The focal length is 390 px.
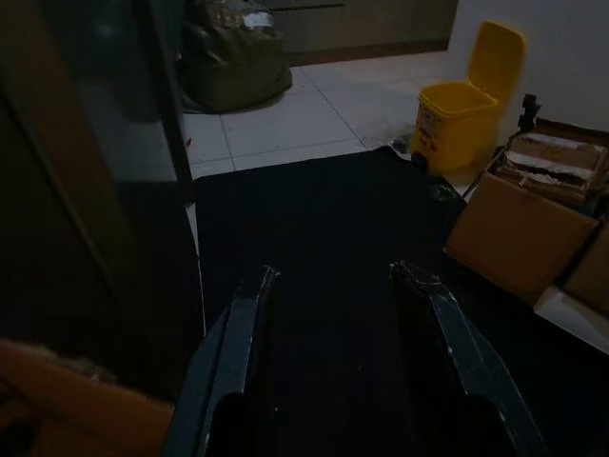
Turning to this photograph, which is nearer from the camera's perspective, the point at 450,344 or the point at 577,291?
the point at 450,344

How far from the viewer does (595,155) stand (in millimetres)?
836

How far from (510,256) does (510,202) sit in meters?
0.13

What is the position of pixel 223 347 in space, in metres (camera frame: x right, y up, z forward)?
(-0.016, -0.023, 0.073)

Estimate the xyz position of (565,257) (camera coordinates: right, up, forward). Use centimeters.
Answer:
(56.7, -6.9, 85.8)

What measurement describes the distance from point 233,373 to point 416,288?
43 mm

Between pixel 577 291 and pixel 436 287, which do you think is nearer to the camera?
pixel 436 287

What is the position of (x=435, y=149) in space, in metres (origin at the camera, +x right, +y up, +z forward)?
(0.443, 0.270, 1.362)

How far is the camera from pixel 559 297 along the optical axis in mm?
882

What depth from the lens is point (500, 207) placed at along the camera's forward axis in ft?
3.05

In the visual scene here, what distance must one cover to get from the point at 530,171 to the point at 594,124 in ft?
1.02

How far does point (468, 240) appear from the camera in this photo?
3.240 feet

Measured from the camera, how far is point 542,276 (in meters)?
0.89

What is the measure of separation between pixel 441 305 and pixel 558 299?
3.209 feet

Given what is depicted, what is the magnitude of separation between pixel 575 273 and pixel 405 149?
804mm

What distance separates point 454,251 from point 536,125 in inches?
15.27

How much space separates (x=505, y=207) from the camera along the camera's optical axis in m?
0.92

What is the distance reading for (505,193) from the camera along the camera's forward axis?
0.92 metres

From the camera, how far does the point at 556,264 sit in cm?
87.0

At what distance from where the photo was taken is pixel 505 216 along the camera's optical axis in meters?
0.92
